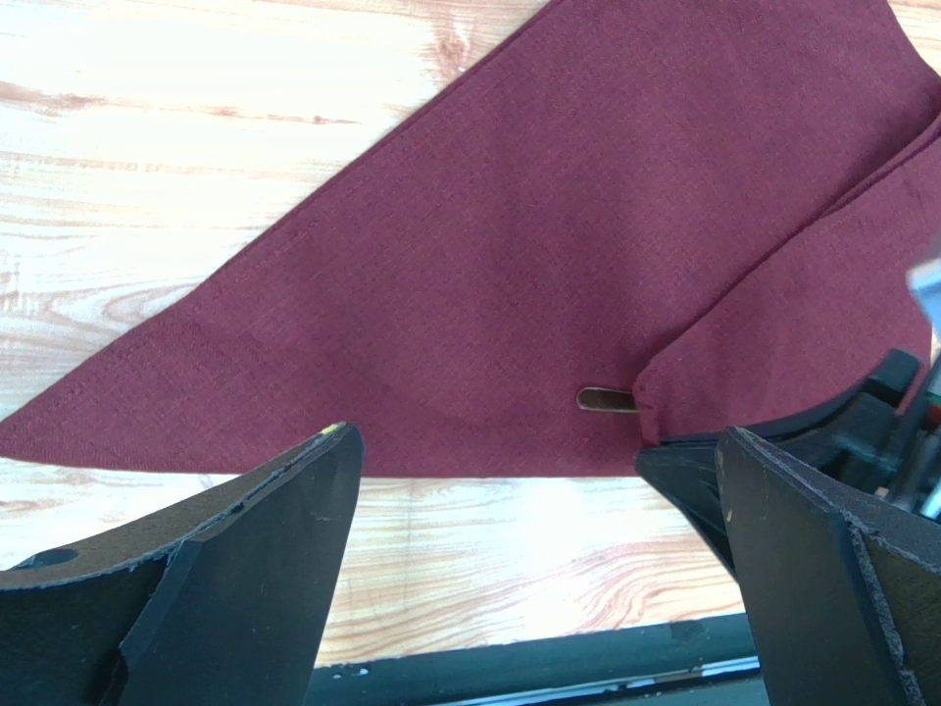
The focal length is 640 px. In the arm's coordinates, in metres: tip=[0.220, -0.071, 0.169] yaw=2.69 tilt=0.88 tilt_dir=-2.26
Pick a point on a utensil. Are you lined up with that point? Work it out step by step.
Utensil: pixel (607, 398)
Spot straight below the gripper: (447, 389)
Gap right in the image ~ 0.082 m
Gap up in the image ~ -0.006 m
Image right, in the arm's axes = (cos(yaw), sin(yaw)) = (cos(2.69), sin(2.69)) = (-0.900, 0.436)
Image up, in the arm's axes = (-sin(yaw), cos(yaw)) = (-0.436, -0.900)
Move = gap right * image right + gap up * image up = 0.082 * (-0.900, 0.436) + (-0.006) * (-0.436, -0.900) = (-0.071, 0.041) m
Goal = tip + move = (0.220, -0.071) + (-0.071, 0.041) = (0.149, -0.030) m
Distance to move = sqrt((-0.071)**2 + 0.041**2) = 0.082 m
Lined up (within 0.02 m)? 0.082 >= 0.02, so no
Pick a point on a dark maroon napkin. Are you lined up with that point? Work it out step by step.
Dark maroon napkin: pixel (568, 221)
Spot straight below the gripper: (447, 389)
Gap right in the image ~ 0.059 m
Gap up in the image ~ 0.083 m
Image right, in the arm's axes = (cos(yaw), sin(yaw)) = (cos(2.69), sin(2.69)) = (-0.900, 0.436)
Image up, in the arm's axes = (-sin(yaw), cos(yaw)) = (-0.436, -0.900)
Move = gap right * image right + gap up * image up = 0.059 * (-0.900, 0.436) + 0.083 * (-0.436, -0.900) = (-0.089, -0.049) m
Goal = tip + move = (0.220, -0.071) + (-0.089, -0.049) = (0.131, -0.120) m
Distance to move = sqrt((-0.089)**2 + (-0.049)**2) = 0.102 m
Lined up (within 0.02 m)? 0.102 >= 0.02, so no
